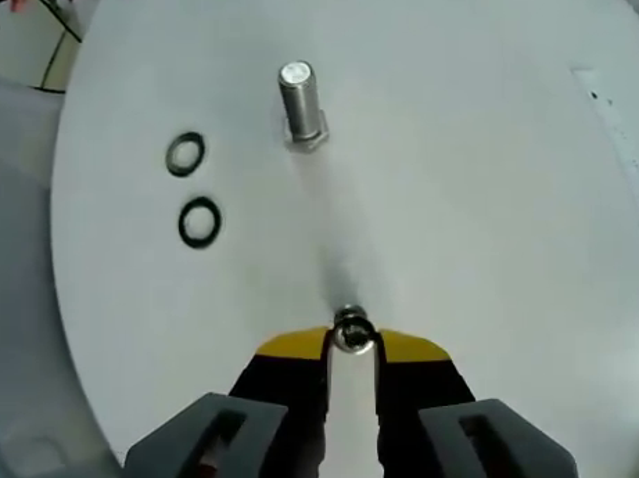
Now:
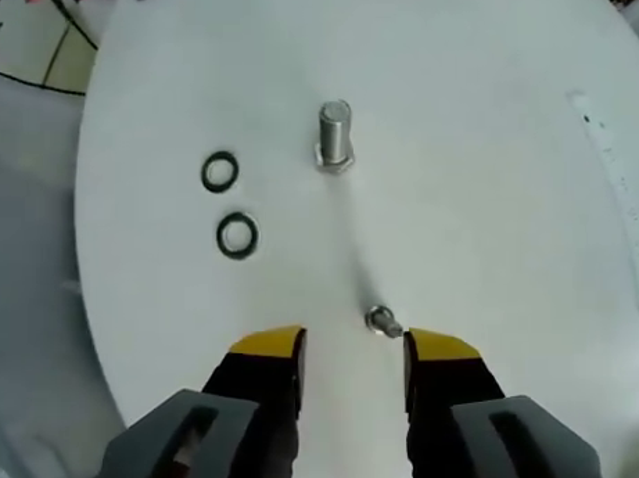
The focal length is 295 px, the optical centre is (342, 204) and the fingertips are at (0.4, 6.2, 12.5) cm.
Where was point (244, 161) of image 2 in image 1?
[211, 142]
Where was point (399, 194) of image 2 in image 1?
[380, 173]
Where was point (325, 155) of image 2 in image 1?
[293, 130]
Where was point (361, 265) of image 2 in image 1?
[333, 253]
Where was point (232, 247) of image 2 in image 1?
[194, 235]
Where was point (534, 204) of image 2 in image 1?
[537, 185]
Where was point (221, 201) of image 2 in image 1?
[185, 186]
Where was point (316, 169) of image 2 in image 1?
[286, 147]
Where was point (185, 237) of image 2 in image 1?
[149, 228]
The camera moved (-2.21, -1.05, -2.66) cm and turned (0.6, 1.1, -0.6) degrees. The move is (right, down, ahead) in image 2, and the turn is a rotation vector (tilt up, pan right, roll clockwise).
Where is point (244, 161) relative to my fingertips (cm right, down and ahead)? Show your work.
In image 1: (211, 142)
Lens distortion: too large to triangulate
Depth by eye: about 22.4 cm
Right of the camera: about -7.8 cm
Down from the camera: about -3.4 cm
From the fingertips = (right, down, depth) - fingertips = (-7.8, -3.4, 22.4) - (0.4, 6.2, 12.5) = (-8.2, -9.6, 9.9) cm
Between the fingers? no
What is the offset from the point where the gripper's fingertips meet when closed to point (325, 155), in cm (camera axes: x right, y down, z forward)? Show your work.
In image 1: (293, 130)
Lens distortion: small
With the camera's turn undone = (293, 130) rotated by (-0.6, -1.1, 0.6) degrees = (288, 132)
Parallax in x = 288 - 325 = -37 px
Pixels from centre = 288 - 342 = -54 px
Depth = (focal length * move right - pixels from centre * move ahead) / parallax = (295 * (-2.21) - (-54) * (-2.66)) / (-37) = (-651.95 - 143.64) / (-37) = -795.59 / (-37) = 21.5 cm
Right of the camera = (x - centre x) * depth / focal length = (325 - 342) * 21.5 / 295 = -1.2 cm
Down from the camera = (y - centre y) * depth / focal length = (155 - 204) * 21.5 / 295 = -3.6 cm
From the fingertips = (right, down, depth) - fingertips = (-1.2, -3.6, 21.5) - (0.4, 6.2, 12.5) = (-1.6, -9.8, 9.0) cm
Between the fingers? no
